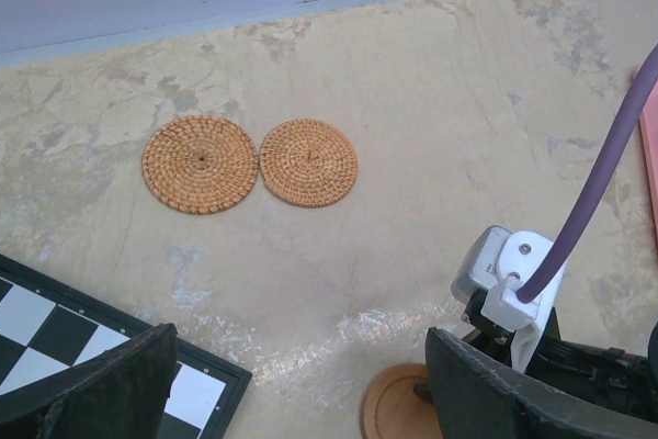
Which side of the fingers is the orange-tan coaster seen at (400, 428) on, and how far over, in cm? 7.1 centimetres to the right.
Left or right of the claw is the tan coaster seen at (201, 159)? Left.
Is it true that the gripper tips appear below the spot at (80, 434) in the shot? No.
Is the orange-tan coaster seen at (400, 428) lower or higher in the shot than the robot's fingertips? Lower.
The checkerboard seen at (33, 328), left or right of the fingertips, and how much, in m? 0.207 metres to the left.
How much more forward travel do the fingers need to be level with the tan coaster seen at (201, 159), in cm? Approximately 26.4 centimetres.
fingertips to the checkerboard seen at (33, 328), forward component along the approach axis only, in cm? Approximately 9.6 centimetres.
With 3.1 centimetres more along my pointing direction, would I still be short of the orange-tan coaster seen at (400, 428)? Yes.
